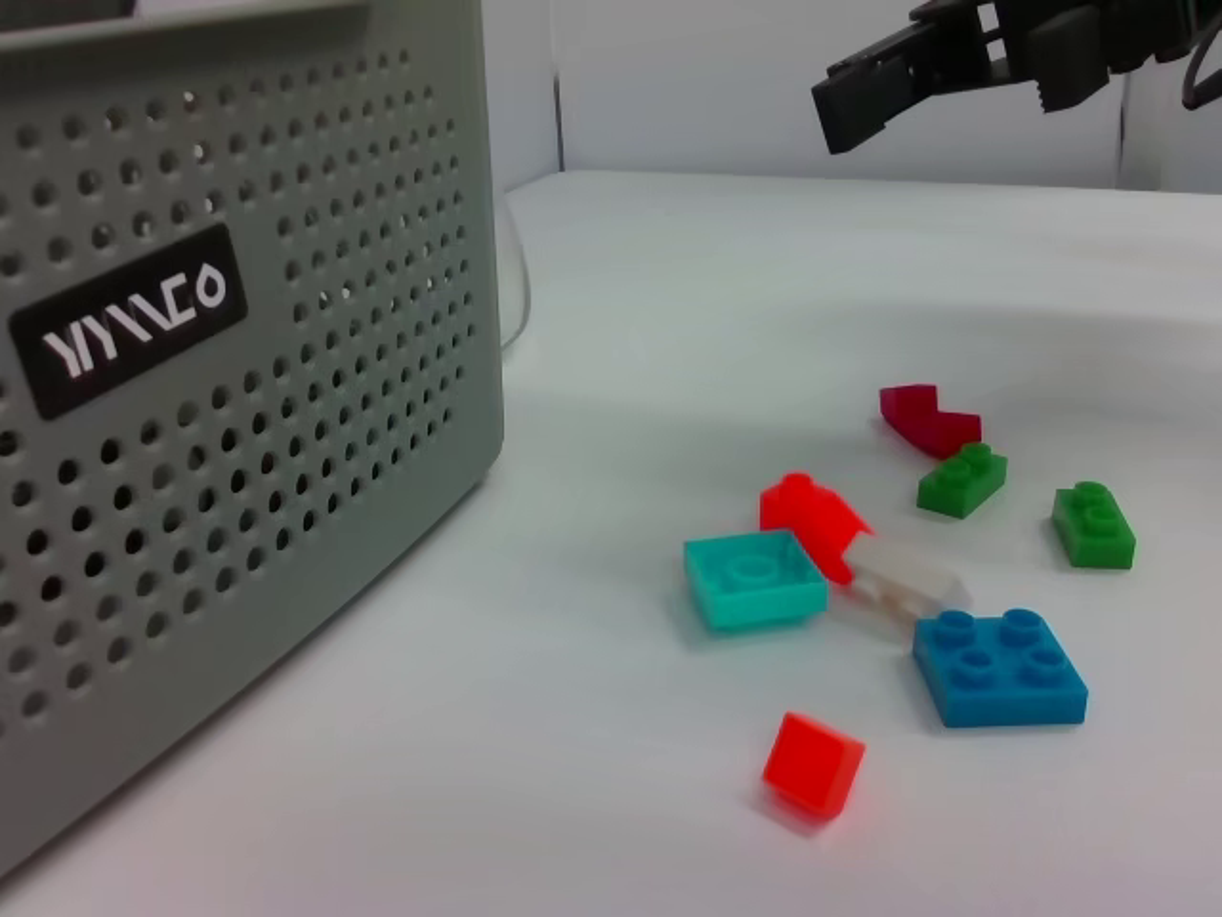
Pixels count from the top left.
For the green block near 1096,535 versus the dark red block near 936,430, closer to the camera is the green block.
